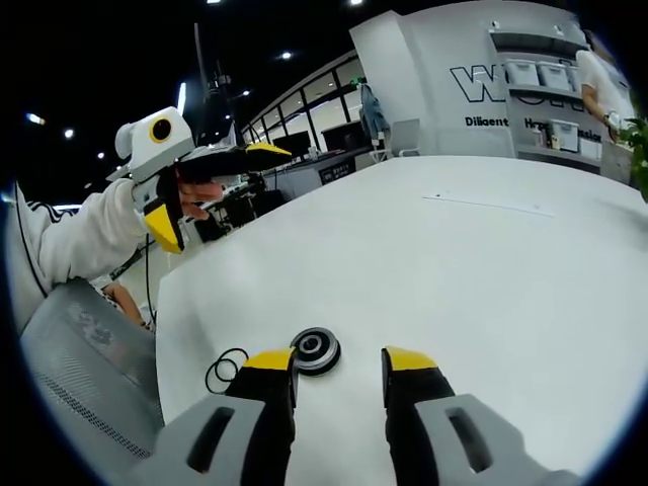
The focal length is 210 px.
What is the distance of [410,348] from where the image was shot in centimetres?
15.2

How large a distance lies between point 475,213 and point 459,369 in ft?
0.942

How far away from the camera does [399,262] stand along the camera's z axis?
0.841ft

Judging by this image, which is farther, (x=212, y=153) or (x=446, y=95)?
(x=446, y=95)

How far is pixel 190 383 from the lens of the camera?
0.516ft

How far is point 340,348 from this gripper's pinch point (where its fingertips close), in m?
0.042

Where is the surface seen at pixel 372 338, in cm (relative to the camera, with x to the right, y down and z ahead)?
(3.2, 7.7, 17.3)

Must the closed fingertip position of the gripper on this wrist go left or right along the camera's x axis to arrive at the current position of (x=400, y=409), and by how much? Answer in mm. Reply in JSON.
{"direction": "right", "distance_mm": 20}

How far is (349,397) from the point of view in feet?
0.423

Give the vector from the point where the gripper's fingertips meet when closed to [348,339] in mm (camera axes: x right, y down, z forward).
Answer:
(9, 18, 53)

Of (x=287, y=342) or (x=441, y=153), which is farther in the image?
(x=441, y=153)

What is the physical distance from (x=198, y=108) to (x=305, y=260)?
645 mm

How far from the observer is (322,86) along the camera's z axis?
326.2cm

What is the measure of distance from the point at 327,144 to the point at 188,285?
351.2cm

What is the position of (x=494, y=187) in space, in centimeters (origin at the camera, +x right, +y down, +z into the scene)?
(37.4, -14.4, 38.6)

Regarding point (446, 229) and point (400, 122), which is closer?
point (446, 229)

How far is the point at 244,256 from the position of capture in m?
0.409

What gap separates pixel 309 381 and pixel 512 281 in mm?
218

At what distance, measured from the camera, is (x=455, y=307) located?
6.74 inches

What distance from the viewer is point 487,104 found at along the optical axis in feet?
4.828

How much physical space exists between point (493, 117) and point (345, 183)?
7.222 ft

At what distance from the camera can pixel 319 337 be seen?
6.44 inches

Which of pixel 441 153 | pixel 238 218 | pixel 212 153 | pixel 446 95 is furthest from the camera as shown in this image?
pixel 238 218

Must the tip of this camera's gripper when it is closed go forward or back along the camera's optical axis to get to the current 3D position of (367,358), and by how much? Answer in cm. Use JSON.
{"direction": "forward", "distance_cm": 3.1}

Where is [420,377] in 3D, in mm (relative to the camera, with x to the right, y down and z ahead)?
(34, 50, 69)

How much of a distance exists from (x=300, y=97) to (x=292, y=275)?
15.561ft

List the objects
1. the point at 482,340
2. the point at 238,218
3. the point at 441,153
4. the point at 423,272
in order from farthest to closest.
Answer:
1. the point at 238,218
2. the point at 441,153
3. the point at 423,272
4. the point at 482,340
